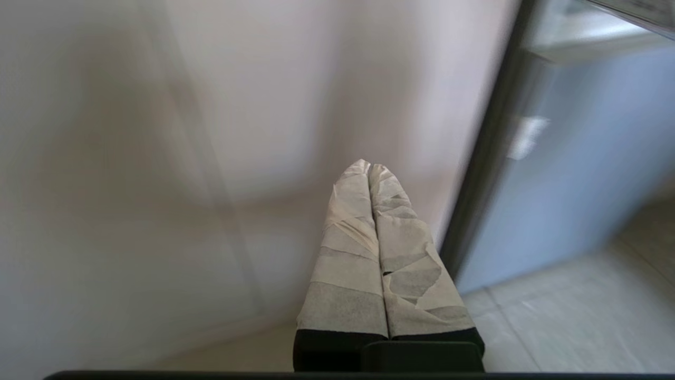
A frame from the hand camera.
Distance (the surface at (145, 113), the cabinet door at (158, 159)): 3.2 in
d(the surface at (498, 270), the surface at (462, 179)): 14.9 in
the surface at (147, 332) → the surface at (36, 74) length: 26.2 in
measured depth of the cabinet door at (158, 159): 21.4 in
